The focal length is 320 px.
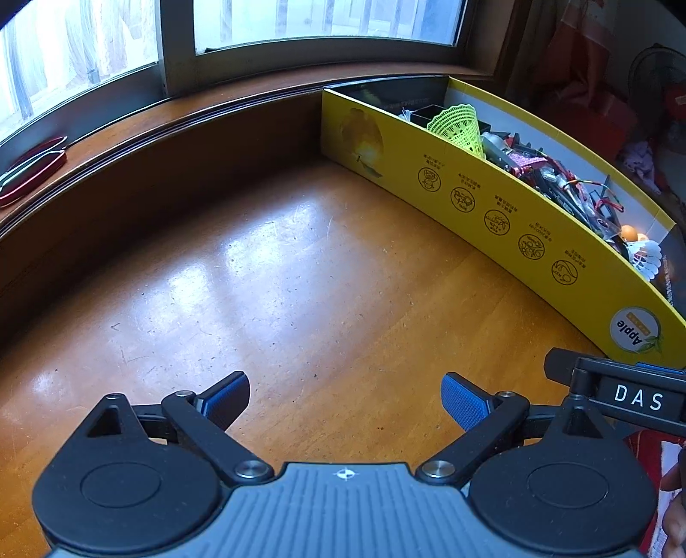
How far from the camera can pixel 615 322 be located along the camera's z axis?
225mm

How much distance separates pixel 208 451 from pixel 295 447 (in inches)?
5.40

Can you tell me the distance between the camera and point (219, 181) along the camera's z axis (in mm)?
350

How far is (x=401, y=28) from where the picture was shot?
20.98 inches

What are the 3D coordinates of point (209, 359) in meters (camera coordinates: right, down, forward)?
(-0.100, 0.045, 0.219)

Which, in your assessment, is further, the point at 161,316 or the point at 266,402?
the point at 161,316

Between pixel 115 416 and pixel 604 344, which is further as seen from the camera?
pixel 604 344

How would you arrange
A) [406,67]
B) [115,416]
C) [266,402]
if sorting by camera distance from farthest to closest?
[406,67] → [266,402] → [115,416]

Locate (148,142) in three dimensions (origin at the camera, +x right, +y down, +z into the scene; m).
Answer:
(-0.193, -0.152, 0.244)

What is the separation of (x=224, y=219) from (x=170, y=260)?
2.84 inches

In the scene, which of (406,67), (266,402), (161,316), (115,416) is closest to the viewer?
(115,416)

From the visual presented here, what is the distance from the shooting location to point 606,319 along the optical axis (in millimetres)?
232

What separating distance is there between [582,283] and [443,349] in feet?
0.500

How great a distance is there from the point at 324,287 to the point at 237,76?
0.353m

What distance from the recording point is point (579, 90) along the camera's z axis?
676mm

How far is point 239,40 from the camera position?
1.142 feet

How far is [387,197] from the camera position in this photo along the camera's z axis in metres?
0.355

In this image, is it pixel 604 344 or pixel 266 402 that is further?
pixel 604 344

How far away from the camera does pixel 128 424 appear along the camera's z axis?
6.8 cm

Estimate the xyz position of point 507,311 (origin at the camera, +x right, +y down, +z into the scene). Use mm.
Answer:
(151, 12, 272)

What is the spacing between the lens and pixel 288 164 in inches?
15.04

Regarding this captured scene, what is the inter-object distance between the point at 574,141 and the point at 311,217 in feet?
1.597

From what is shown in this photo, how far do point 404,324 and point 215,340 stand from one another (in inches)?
5.83
